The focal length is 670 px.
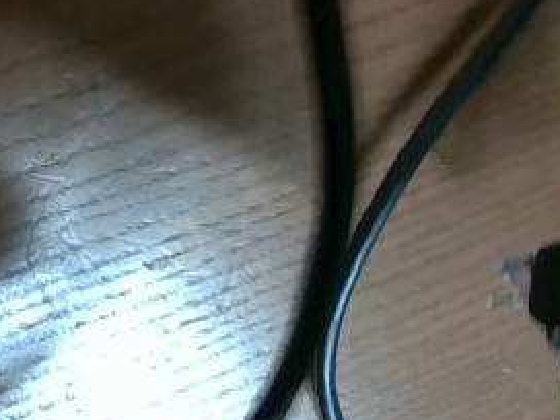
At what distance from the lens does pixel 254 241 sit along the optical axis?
0.133 m

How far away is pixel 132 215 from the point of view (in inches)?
4.75

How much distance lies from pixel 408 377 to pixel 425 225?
0.041 m

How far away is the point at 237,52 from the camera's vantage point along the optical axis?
11.8cm

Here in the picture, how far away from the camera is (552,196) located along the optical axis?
0.161 metres

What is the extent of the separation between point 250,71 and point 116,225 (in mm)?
36

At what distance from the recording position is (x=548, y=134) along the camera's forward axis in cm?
15.3

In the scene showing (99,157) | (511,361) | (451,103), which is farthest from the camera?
(511,361)

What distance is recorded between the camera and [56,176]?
0.113 m

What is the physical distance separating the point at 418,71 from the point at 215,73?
4.2 cm

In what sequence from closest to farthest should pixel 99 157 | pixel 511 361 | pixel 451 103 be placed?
pixel 99 157 → pixel 451 103 → pixel 511 361

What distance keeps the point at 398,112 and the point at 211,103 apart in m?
0.039

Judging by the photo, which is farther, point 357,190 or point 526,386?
point 526,386

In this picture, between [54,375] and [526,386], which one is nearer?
[54,375]

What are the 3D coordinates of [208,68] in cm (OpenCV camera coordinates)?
(-1.2, -2.4, 11.7)

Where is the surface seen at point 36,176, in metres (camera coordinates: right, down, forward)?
(-0.041, -0.006, 0.111)

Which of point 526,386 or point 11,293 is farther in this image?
point 526,386

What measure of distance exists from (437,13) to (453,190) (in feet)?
0.125

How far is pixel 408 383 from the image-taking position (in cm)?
16.5

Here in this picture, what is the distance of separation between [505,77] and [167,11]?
2.87 inches

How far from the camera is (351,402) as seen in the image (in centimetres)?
16.0

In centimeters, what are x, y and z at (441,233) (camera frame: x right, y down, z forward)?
(3.6, 0.5, 15.1)

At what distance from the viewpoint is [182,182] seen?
12.2 cm
